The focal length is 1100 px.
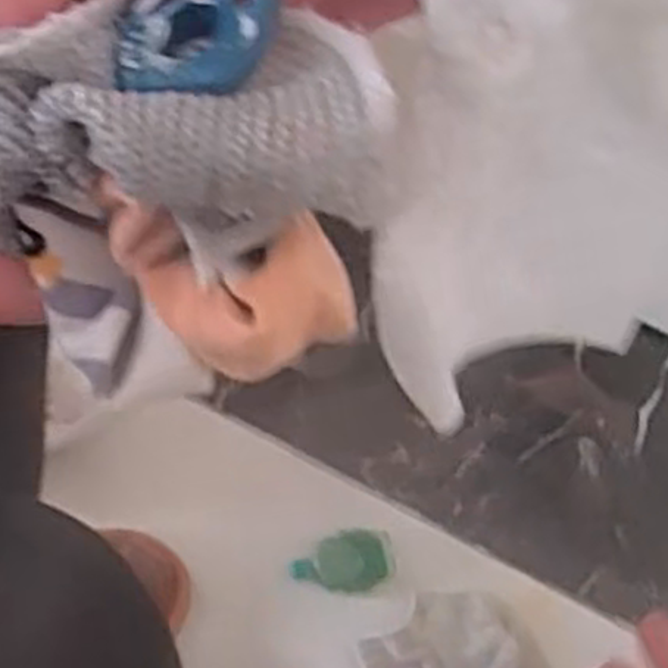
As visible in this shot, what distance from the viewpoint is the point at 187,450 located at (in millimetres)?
730

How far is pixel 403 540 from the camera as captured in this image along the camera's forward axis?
0.706 meters

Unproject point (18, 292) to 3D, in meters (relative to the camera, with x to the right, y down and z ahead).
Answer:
(-0.066, -0.009, 0.227)

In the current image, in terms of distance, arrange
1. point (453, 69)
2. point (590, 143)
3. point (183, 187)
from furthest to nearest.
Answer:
point (590, 143)
point (453, 69)
point (183, 187)

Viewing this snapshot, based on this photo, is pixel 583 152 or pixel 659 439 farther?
pixel 659 439

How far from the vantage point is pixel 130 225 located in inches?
7.73

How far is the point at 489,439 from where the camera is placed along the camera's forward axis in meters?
0.747

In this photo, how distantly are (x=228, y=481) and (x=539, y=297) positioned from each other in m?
0.426

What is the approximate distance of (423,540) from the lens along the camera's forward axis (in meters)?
0.709

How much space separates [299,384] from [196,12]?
0.562m

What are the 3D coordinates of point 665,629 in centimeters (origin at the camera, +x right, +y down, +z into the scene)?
(10.6, 9.4, 36.1)

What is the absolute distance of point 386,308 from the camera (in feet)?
0.928

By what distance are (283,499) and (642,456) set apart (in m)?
0.242

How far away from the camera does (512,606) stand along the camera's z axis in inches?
26.96

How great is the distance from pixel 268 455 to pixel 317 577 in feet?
0.291

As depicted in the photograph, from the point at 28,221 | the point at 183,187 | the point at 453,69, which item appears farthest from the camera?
the point at 453,69

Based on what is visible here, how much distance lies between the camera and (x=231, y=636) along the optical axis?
0.675m

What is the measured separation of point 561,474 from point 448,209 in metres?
0.505

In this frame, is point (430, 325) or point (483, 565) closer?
point (430, 325)

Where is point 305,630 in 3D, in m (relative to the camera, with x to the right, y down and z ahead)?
(-0.018, 0.180, 0.675)

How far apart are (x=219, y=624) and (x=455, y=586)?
0.148 metres

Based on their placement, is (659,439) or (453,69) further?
(659,439)

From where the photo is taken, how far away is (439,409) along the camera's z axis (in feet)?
1.015
